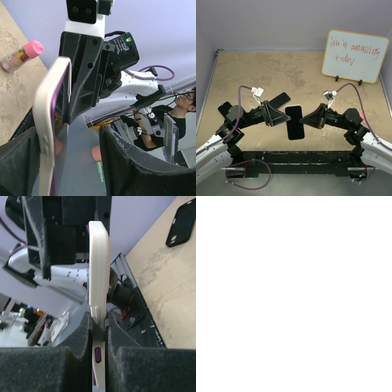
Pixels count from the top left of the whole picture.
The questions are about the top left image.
Looking at this photo, what's the depth of the cased phone at 45,123?
Answer:
About 4.5 inches
Need depth of the pink cap at 34,48 from the camera.
Answer:
About 17.7 inches
Is the spot at pixel 131,181 in excess of 5.3 inches from the lens?
Answer:
No
What distance separates the spot at pixel 122,140 from the camera?
Answer:
About 4.2 inches
Is the spot at pixel 75,107 nearer the camera than the spot at pixel 85,22, or is it the reverse?
Answer:
The spot at pixel 75,107
Work out how far the spot at pixel 144,167 is from the camera's viewpoint.
Answer:
About 2.6 inches
